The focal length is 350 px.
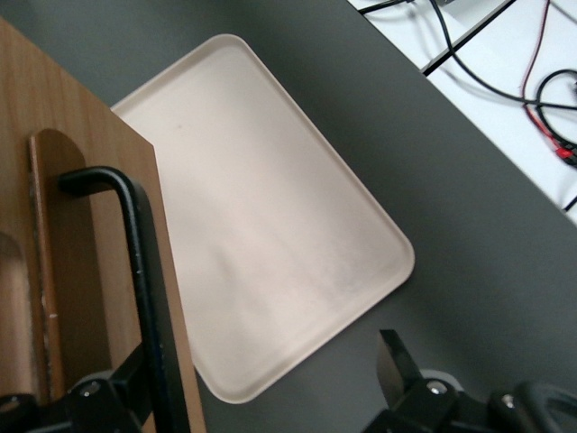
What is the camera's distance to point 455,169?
0.404 m

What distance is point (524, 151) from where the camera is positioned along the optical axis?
412mm

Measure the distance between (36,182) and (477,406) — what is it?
16.6 centimetres

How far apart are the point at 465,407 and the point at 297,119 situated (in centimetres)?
37.7

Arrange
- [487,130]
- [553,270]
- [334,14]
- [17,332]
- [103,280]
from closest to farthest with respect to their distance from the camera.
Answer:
[17,332]
[103,280]
[553,270]
[487,130]
[334,14]

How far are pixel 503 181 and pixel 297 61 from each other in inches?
11.31

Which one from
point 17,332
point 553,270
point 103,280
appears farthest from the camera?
point 553,270

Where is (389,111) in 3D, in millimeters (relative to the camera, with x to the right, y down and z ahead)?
(117, -129, 422)

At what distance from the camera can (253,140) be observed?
0.425 meters

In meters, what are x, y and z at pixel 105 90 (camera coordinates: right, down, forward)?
(-0.244, -0.165, 0.451)

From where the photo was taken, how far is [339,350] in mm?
378

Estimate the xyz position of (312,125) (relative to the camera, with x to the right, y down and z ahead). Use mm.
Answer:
(24, -110, 420)

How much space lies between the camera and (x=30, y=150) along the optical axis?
13.4 centimetres

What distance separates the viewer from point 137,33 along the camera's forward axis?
461 millimetres

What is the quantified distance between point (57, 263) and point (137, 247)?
0.036 m

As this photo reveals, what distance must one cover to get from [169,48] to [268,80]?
14.3 centimetres

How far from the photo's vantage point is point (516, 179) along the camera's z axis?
0.398 m

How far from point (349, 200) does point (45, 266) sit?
32.3 cm

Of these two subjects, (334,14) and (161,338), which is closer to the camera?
(161,338)

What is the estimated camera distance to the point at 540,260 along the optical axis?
15.01 inches

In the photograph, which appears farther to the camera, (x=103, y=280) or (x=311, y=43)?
(x=311, y=43)

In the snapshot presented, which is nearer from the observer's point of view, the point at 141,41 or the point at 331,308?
the point at 331,308

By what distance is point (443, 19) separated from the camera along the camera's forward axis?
1.461 feet
